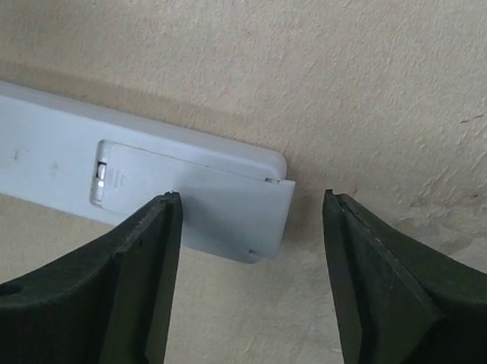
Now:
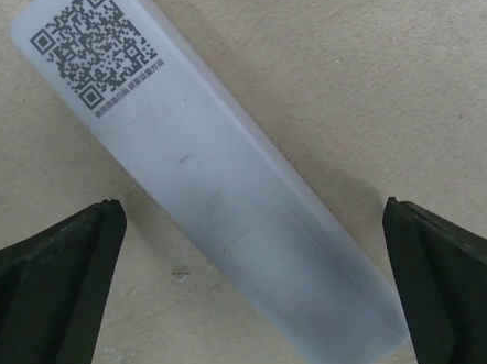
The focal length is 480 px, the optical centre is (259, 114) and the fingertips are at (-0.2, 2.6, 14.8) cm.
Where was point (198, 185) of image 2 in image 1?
[38, 166]
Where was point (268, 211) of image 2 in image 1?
[95, 150]
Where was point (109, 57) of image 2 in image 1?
out of view
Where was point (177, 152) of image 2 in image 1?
[9, 153]
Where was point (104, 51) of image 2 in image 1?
out of view
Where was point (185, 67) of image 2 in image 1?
out of view
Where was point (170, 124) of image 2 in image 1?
out of view
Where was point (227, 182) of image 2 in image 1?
[54, 151]
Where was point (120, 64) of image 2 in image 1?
out of view
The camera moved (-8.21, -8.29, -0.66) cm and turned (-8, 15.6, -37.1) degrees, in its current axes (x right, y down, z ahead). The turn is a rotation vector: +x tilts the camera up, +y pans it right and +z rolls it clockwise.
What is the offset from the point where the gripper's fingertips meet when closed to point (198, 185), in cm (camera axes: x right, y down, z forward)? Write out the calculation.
Same point in image 1: (38, 166)
Lens distortion: small
Without the rotation = (38, 166) rotated by (8, -15.6, 37.1) degrees = (-104, -114)
Shift in x = -104 - 198 = -302 px
Pixels from centre = -104 - 259 = -363 px
Depth = (focal length * move right - pixels from centre * move ahead) / shift = (480 * (-8.21) - (-363) * (-0.66)) / (-302) = (-3940.8 - 239.58) / (-302) = -4180.38 / (-302) = 13.8 cm
Right of the camera = (x - centre x) * depth / focal length = (198 - 259) * 13.8 / 480 = -1.8 cm
Down from the camera = (y - centre y) * depth / focal length = (185 - 114) * 13.8 / 480 = 2.0 cm
Offset = (right, down, depth) - fingertips = (-1.8, 2.0, 13.8) - (-0.2, 2.6, 14.8) = (-1.6, -0.6, -1.0) cm
Between the fingers? maybe
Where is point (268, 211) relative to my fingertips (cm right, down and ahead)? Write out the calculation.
Same point in image 1: (95, 150)
Lens distortion: small
Without the rotation = (95, 150) rotated by (8, -15.6, 37.1) degrees = (-28, -82)
Shift in x = -28 - 268 = -296 px
Pixels from centre = -28 - 259 = -287 px
Depth = (focal length * move right - pixels from centre * move ahead) / shift = (480 * (-8.21) - (-287) * (-0.66)) / (-296) = (-3940.8 - 189.42) / (-296) = -4130.22 / (-296) = 14.0 cm
Right of the camera = (x - centre x) * depth / focal length = (268 - 259) * 14.0 / 480 = 0.3 cm
Down from the camera = (y - centre y) * depth / focal length = (211 - 114) * 14.0 / 480 = 2.8 cm
Offset = (right, down, depth) - fingertips = (0.3, 2.8, 14.0) - (-0.2, 2.6, 14.8) = (0.5, 0.2, -0.8) cm
Between the fingers? yes
